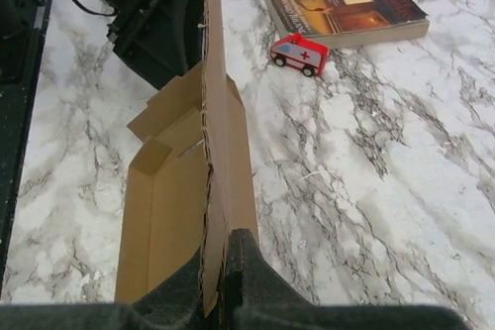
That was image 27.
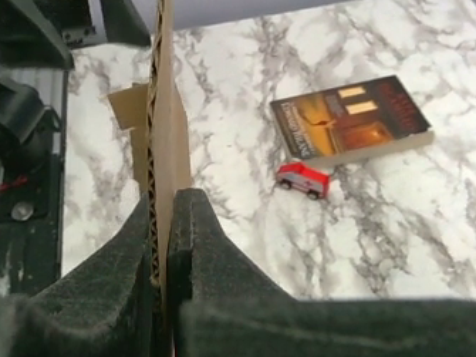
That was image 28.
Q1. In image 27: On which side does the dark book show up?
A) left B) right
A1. B) right

